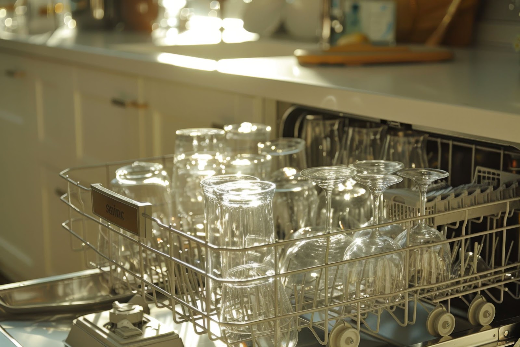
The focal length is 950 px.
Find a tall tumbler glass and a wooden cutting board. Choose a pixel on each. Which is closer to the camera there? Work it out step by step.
Tall tumbler glass: at (215, 227), depth: about 124.4 cm
Wooden cutting board: at (372, 54), depth: about 201.6 cm
Compare the depths: 124.4 < 201.6
Closer to the camera: tall tumbler glass
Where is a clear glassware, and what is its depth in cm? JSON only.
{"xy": [372, 245], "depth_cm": 125.6}
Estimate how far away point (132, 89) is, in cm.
222.4
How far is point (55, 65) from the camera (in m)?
2.64
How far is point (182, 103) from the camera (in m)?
2.05
